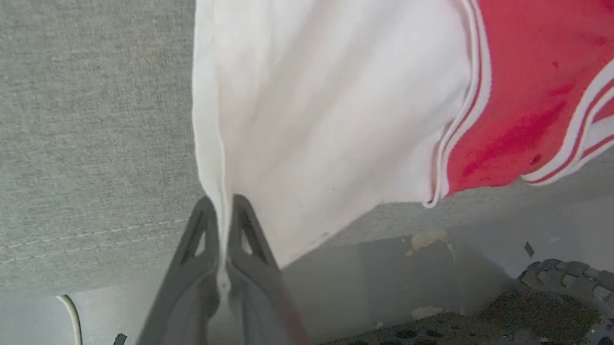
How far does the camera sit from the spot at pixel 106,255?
Estimated at 0.142 m.
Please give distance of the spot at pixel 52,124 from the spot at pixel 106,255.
roughly 0.057 m
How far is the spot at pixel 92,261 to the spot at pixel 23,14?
About 0.098 m, straight-line.
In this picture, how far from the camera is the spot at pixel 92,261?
The depth is 0.140 m.
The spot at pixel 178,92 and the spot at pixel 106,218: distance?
Roughly 0.059 m.
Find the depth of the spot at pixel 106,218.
0.139 m, roughly.
